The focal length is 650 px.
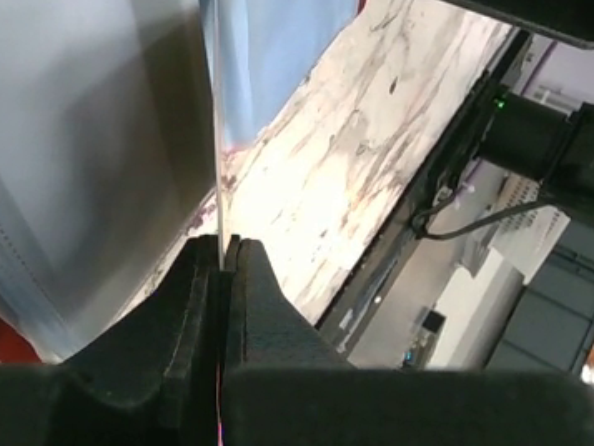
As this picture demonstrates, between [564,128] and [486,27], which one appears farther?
[564,128]

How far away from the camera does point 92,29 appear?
0.105m

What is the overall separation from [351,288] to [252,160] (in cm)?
25.4

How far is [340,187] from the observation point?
0.313 m

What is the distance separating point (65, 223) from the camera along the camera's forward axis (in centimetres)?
12.0

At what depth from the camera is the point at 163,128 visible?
138 millimetres

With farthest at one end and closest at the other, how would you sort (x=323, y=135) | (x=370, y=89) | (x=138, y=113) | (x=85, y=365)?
1. (x=370, y=89)
2. (x=323, y=135)
3. (x=138, y=113)
4. (x=85, y=365)

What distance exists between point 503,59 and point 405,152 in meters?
0.214

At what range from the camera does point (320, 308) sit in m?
0.396

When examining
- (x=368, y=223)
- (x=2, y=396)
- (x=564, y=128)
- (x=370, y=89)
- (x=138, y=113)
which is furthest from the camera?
(x=564, y=128)

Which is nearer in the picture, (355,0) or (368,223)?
(355,0)

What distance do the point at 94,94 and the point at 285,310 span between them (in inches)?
2.02

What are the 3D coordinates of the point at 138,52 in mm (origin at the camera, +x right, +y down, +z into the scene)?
(-30, -32, 119)

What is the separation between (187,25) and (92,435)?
0.339 ft

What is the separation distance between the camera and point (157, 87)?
12.9 centimetres

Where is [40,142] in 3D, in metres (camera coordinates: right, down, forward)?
(-0.042, -0.013, 0.105)

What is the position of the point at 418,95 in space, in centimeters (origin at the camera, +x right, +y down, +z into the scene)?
(6.8, -7.2, 36.5)

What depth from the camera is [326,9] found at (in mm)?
180

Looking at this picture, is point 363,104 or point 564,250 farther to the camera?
point 564,250

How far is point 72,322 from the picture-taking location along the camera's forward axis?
0.443ft

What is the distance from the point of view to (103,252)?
13.6 centimetres

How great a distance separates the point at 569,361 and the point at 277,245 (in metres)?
2.594

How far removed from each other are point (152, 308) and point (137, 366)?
2.2 centimetres
